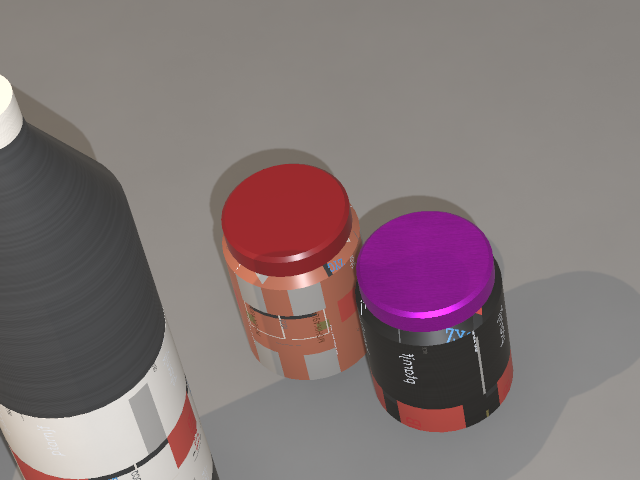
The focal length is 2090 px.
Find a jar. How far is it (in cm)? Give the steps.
Location: (295, 269)
Edges: (276, 165), (319, 378)
Apparent size = sqrt((319 - 276)**2 + (378 - 165)**2) = 217 px
Actual size ~ 11.5 cm
Depth = focal length * actual size / apparent size = 2090 * 11.5 / 217 = 110.8 cm
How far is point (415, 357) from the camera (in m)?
1.005
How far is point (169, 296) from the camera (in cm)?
114.3
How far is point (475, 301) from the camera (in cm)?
99.0
